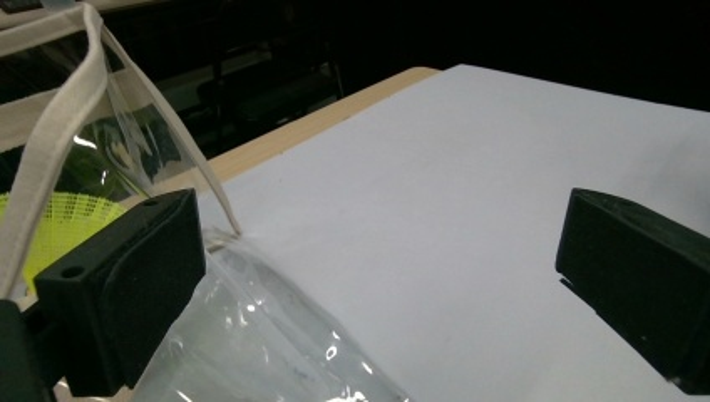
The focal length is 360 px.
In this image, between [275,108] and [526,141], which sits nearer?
[526,141]

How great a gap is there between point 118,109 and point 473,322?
279mm

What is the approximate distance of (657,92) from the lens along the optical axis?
922 millimetres

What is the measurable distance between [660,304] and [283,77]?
134.9cm

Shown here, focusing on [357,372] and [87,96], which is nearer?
[87,96]

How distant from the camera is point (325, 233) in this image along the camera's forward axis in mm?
336

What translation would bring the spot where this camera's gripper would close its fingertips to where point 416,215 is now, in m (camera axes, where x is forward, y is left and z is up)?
(0.235, -0.049, -0.008)

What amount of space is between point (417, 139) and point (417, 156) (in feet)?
0.137

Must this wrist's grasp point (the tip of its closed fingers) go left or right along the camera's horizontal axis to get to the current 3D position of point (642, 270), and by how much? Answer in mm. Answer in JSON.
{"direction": "right", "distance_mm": 45}

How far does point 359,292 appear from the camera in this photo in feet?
0.924

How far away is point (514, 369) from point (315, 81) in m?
1.187

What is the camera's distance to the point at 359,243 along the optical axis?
324 mm

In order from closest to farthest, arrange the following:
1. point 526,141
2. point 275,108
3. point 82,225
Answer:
1. point 82,225
2. point 526,141
3. point 275,108

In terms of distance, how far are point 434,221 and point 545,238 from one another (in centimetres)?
9.4

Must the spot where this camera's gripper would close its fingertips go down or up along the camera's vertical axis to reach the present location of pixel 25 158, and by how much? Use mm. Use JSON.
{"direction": "up", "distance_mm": 20}

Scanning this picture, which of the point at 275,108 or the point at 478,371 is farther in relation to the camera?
the point at 275,108

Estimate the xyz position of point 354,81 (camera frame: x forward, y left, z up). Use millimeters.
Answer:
(1515, -4, 497)

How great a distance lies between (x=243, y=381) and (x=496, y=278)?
0.196 metres

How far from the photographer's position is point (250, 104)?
1143mm

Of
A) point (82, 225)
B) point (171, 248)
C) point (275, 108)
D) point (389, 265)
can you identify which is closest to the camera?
point (171, 248)

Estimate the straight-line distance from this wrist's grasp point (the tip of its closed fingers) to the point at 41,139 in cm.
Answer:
11.2

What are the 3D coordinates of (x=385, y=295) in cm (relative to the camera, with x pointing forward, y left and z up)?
(27.7, -2.5, -7.3)

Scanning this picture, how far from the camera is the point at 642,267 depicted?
0.226ft

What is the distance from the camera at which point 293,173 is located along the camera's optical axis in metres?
0.419

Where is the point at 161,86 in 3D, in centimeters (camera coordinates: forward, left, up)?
(153.3, 81.5, 48.4)

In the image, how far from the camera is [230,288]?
0.292 meters

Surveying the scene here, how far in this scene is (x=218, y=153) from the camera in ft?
4.471
